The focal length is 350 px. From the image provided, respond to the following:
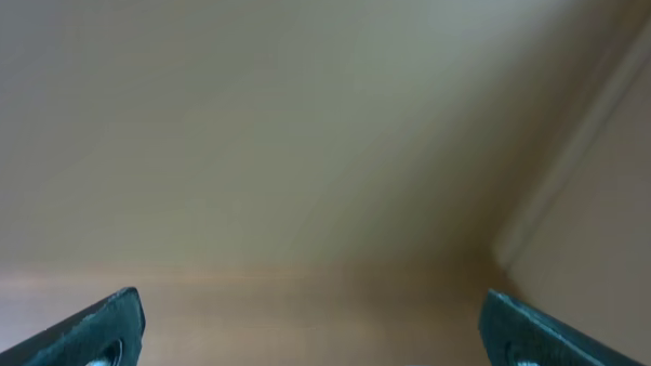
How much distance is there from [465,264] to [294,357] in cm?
42.7

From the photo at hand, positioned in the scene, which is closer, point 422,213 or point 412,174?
point 412,174

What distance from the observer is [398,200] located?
2.164 ft

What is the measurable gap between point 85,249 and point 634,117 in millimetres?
926

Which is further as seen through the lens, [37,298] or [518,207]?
[518,207]

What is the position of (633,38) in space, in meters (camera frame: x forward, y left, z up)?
(0.525, -0.460, 0.216)

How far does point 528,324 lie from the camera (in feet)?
0.25

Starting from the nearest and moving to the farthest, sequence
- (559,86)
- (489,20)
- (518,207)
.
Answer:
1. (489,20)
2. (559,86)
3. (518,207)

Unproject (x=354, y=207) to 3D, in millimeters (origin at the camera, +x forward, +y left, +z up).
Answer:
(652, -53, -45)

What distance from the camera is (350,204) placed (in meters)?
0.65

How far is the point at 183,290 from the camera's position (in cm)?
63.2

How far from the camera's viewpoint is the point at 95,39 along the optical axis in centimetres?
42.1

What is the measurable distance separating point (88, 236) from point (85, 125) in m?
0.22

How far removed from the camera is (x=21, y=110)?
45.9cm

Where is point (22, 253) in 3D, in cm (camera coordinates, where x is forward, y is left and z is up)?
(60.0, 53.0, -12.4)

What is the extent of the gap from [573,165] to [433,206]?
252 millimetres

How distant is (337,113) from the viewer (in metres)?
0.53

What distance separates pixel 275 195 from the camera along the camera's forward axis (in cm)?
60.7

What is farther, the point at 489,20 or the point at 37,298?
the point at 37,298

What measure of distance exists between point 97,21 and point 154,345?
0.47 metres

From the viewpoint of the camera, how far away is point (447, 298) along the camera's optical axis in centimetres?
68.6

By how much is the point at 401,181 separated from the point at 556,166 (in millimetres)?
291

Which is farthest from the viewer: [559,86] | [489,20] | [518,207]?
[518,207]
